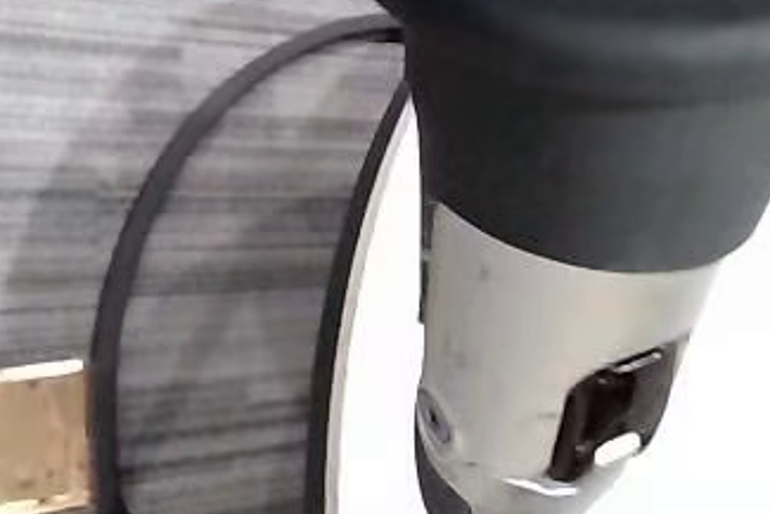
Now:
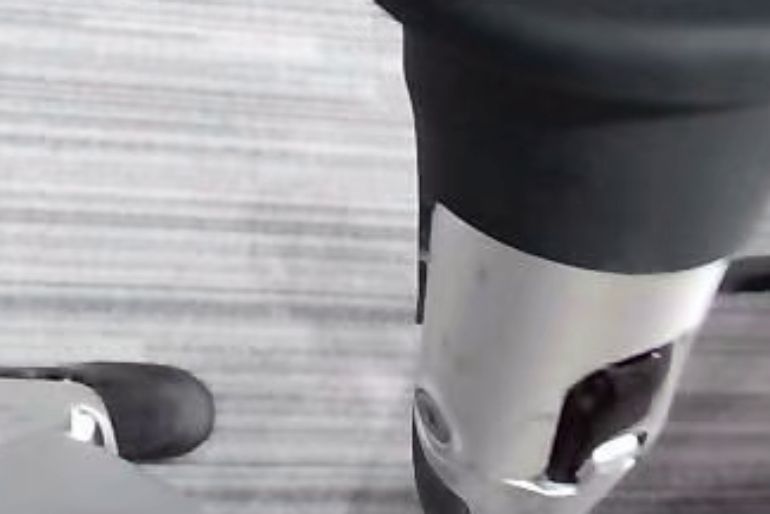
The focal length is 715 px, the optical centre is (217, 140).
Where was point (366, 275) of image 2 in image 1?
[67, 11]
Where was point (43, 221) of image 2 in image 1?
out of view
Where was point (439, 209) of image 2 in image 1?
on the gripper
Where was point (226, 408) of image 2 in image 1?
out of view
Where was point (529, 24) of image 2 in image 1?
on the gripper
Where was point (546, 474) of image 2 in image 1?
on the gripper
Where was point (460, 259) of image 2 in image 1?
on the gripper
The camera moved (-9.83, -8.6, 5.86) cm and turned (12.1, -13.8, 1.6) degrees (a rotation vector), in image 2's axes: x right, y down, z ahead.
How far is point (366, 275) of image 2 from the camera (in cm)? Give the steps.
In image 1: (67, 11)
Lens distortion: small
Without the rotation = (67, 11) rotated by (-12.1, 13.8, -1.6) degrees = (242, 167)
Parallax in x = 242 - 366 = -124 px
Pixels from centre = 242 - 217 = 25 px
Depth = (focal length × move right - pixels from centre × move ahead) / parallax = (715 × (-9.83) - 25 × 5.86) / (-124) = (-7028.45 - 146.5) / (-124) = -7174.95 / (-124) = 57.9 cm
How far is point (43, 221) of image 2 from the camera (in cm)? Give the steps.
In image 1: out of view, so can't triangulate
Estimated depth ≈ 55.3 cm
